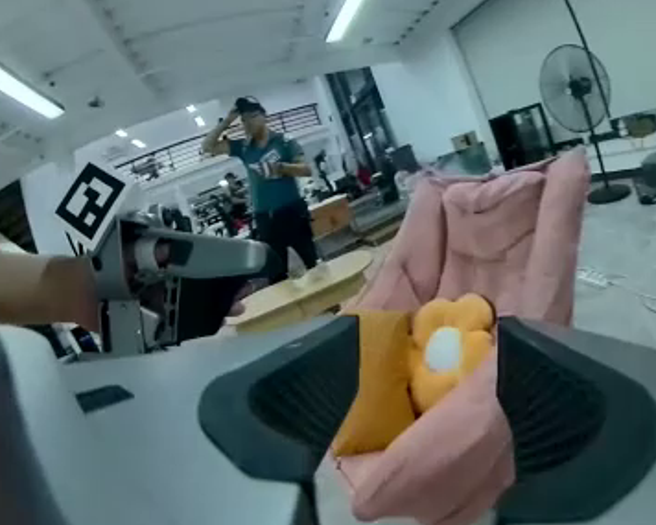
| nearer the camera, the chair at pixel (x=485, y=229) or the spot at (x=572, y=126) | The chair at pixel (x=485, y=229) |
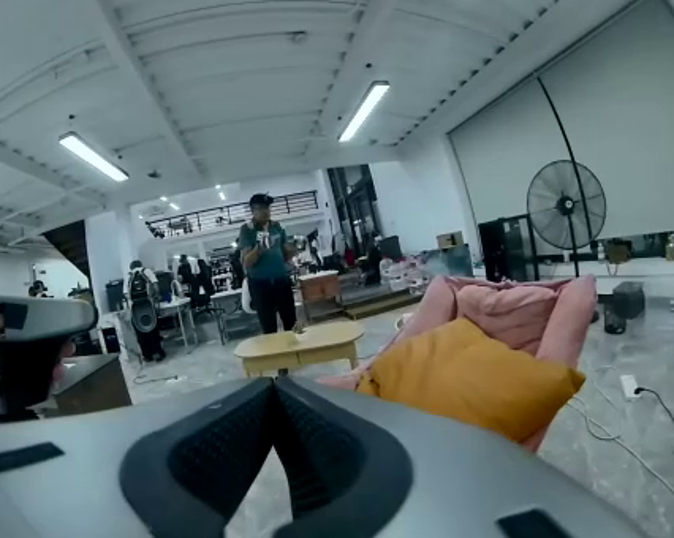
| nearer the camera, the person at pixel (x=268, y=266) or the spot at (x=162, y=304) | The person at pixel (x=268, y=266) |
